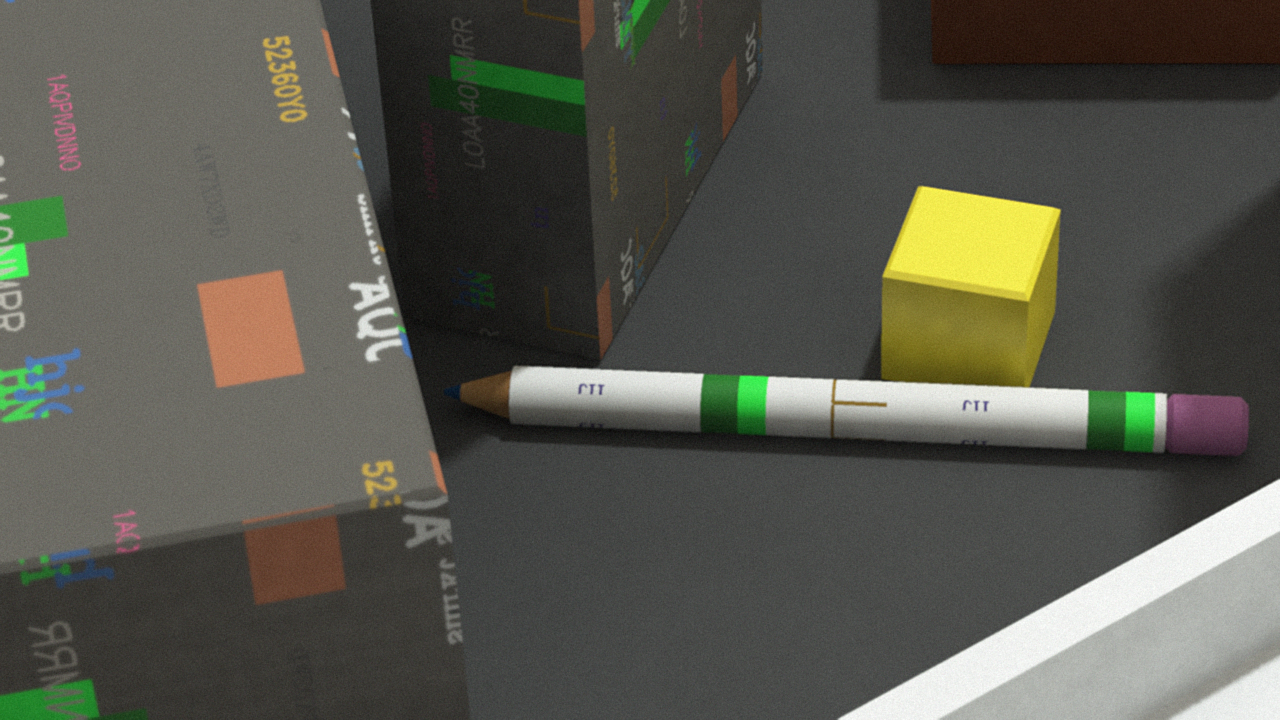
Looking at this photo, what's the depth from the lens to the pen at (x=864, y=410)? Roughly 18.8 inches from the viewpoint.
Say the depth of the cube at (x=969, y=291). Roughly 18.7 inches.
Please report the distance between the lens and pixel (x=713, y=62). Estimated at 20.5 inches.
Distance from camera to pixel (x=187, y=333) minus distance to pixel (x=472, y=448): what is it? Estimated -3.5 inches.
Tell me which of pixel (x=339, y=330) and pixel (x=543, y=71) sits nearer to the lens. That's pixel (x=339, y=330).
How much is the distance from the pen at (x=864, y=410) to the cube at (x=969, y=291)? Just about 0.9 inches.
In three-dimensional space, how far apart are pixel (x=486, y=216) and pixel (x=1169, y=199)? approx 4.2 inches
